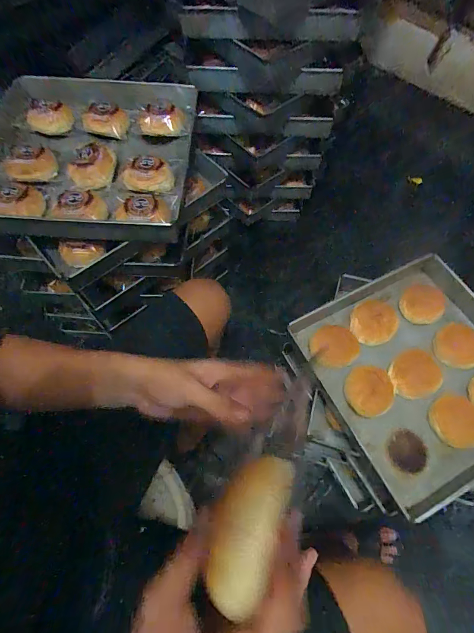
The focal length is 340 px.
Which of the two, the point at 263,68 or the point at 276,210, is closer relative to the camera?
the point at 263,68

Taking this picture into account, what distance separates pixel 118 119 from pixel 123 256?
322 millimetres

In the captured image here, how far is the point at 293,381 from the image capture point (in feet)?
2.49

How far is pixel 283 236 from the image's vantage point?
3.069 feet

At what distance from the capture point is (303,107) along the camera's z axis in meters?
0.91

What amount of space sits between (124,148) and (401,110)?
0.75 meters

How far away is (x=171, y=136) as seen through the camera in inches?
30.56

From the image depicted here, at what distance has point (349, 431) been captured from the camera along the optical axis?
698 mm

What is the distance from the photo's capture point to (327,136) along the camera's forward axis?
98.8 cm

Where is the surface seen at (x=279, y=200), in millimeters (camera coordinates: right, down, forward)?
(144, -394, 1174)

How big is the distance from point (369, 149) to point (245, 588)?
1.11 m

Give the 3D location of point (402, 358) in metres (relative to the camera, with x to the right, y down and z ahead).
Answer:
(0.344, 0.086, 0.713)

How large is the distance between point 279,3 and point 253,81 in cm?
18.4

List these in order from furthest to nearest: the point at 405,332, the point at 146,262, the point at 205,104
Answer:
the point at 205,104 → the point at 405,332 → the point at 146,262

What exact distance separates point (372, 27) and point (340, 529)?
1.16m

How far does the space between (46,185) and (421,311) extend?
849 millimetres

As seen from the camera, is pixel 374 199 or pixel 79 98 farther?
pixel 374 199

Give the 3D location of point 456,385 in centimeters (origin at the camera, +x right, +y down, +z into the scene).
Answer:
(46.7, 14.7, 73.4)

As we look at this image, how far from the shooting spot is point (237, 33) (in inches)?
29.10

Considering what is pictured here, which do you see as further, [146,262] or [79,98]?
[79,98]

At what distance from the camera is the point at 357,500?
82.2cm

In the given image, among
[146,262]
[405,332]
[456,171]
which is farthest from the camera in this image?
[456,171]

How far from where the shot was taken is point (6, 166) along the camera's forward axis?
28.06 inches
